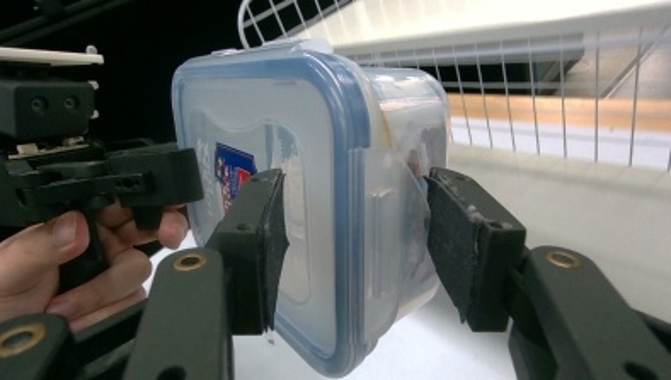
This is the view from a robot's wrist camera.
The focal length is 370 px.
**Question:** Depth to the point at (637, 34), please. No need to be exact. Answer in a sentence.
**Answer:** The scene depth at the point at (637, 34) is 5 inches.

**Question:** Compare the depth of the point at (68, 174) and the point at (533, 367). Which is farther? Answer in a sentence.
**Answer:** Checking the point at (68, 174) against the point at (533, 367), the farther from the camera turns out to be the point at (68, 174).

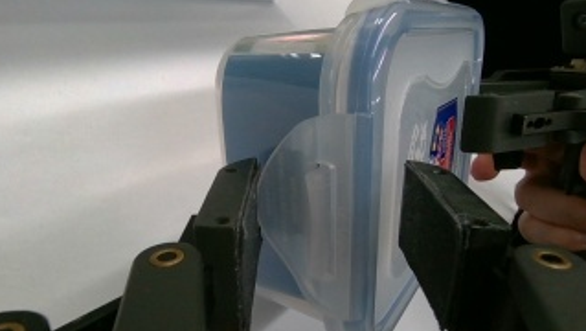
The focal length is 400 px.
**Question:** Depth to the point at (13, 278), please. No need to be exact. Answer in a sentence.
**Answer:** The scene depth at the point at (13, 278) is 5 inches.

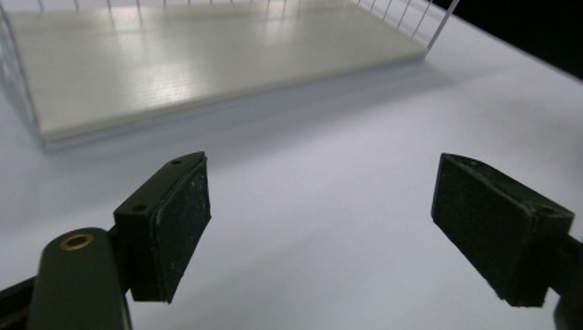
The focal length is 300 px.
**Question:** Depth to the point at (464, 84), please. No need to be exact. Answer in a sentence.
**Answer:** The scene depth at the point at (464, 84) is 14 inches.

